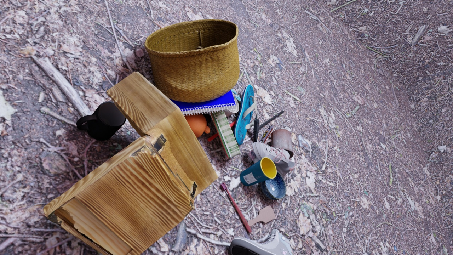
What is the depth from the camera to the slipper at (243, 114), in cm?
130.1
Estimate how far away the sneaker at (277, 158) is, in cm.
125.3
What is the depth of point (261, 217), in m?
1.15
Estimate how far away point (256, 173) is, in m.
1.12
